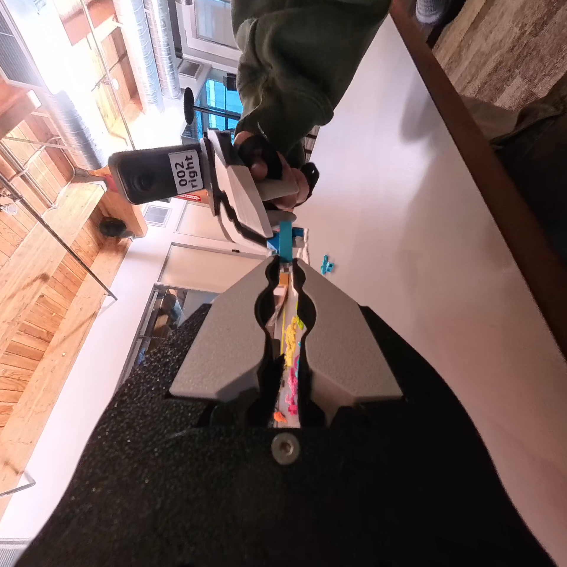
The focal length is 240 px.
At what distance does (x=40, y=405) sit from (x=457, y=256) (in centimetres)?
468.2

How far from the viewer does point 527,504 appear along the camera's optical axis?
0.311 ft

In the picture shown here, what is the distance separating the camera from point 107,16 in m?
3.24

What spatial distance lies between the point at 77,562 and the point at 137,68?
5.50 meters

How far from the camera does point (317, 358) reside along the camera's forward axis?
74 millimetres

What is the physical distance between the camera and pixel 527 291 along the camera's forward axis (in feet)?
0.34

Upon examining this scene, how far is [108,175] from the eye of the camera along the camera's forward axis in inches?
136.35

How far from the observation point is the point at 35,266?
107.18 inches

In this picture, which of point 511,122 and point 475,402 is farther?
point 511,122

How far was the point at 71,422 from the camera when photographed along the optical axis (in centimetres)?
312.3

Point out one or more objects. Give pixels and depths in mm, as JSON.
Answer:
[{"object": "teal bar", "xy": [285, 241], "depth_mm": 146}]

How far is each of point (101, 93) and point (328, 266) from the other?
17.588 ft

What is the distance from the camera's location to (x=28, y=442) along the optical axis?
290.9 cm

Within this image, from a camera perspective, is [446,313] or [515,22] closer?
[446,313]

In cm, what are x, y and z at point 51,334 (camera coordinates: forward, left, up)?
(344.9, 335.9, -73.4)

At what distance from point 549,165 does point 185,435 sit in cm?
27.9

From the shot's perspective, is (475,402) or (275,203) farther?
(275,203)

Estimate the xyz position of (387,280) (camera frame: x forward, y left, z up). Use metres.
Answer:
(0.213, -0.093, 0.003)
